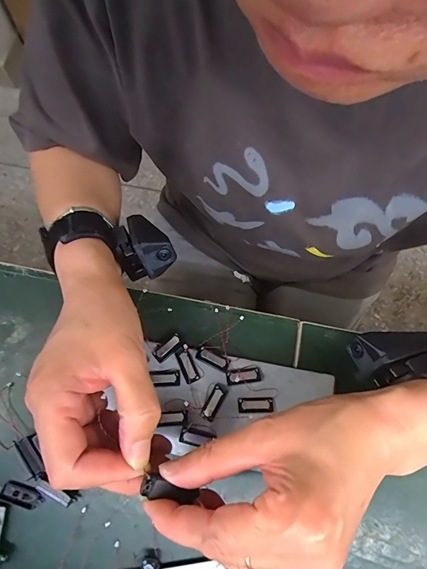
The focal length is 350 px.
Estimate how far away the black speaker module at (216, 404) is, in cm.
27.5
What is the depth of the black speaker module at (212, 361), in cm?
28.5
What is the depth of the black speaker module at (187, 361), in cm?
28.2
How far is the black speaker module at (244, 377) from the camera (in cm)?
28.3
